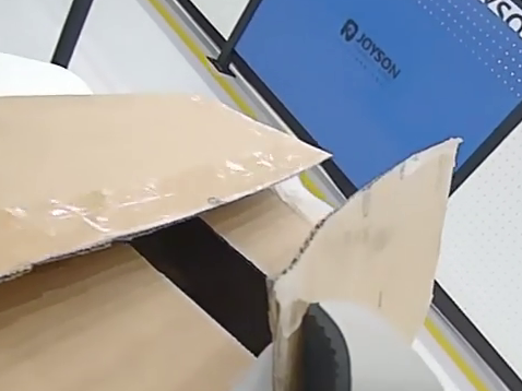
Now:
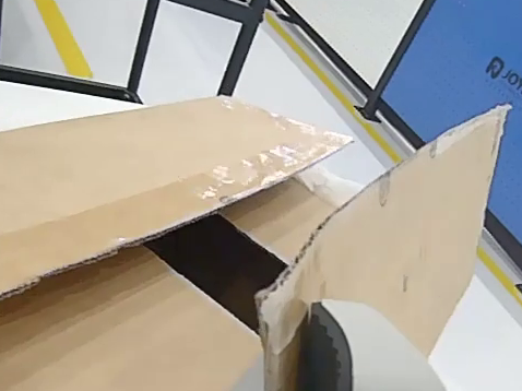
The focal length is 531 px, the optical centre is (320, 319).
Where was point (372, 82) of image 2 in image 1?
[226, 33]
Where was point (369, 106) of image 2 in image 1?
[223, 58]
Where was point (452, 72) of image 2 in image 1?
[306, 31]
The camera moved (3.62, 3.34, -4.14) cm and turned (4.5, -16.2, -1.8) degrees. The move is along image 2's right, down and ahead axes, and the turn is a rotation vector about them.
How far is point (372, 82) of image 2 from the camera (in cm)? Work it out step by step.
In image 1: (226, 33)
Lens distortion: too large to triangulate
Depth ≈ 300.4 cm
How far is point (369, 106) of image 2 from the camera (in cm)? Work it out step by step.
In image 1: (223, 58)
Lens distortion: too large to triangulate
Depth ≈ 292.5 cm
